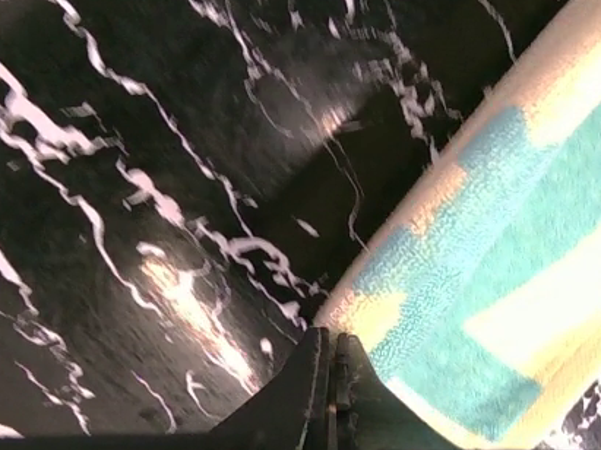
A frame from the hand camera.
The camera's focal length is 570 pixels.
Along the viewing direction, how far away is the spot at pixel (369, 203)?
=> In this image, the depth of the spot at pixel (369, 203) is roughly 0.262m.
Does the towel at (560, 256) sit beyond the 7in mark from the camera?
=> Yes
